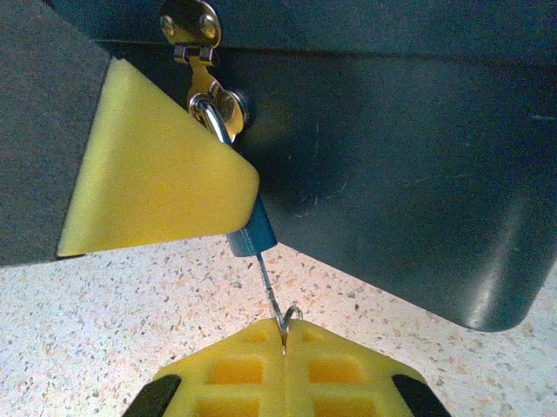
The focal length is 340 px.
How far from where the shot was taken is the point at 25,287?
243 mm

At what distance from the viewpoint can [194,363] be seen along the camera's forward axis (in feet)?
0.225

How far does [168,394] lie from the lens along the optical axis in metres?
0.058

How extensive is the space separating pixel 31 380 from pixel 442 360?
223 mm

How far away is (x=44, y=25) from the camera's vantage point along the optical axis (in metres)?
0.049

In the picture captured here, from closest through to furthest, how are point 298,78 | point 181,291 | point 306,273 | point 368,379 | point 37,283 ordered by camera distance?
point 368,379, point 298,78, point 306,273, point 181,291, point 37,283

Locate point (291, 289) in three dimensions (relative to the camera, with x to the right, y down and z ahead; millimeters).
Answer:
(5, 38, 165)

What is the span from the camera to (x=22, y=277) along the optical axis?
0.820 ft

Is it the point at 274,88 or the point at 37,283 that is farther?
the point at 37,283

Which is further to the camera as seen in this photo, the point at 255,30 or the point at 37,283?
the point at 37,283

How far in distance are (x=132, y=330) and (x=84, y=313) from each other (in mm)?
43

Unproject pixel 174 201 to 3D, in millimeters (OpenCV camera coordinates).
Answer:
(-20, -2, 65)

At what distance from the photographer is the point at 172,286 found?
19.3 centimetres

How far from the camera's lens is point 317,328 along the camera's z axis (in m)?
0.083

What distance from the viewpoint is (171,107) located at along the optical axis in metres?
0.061

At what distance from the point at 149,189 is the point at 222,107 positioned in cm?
4.5

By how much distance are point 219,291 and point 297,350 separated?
0.370 feet

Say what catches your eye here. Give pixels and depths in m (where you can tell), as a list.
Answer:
- shackle [209, 116]: 0.093 m
- key [267, 291]
- padlock [251, 234]: 0.084 m
- tin [392, 157]
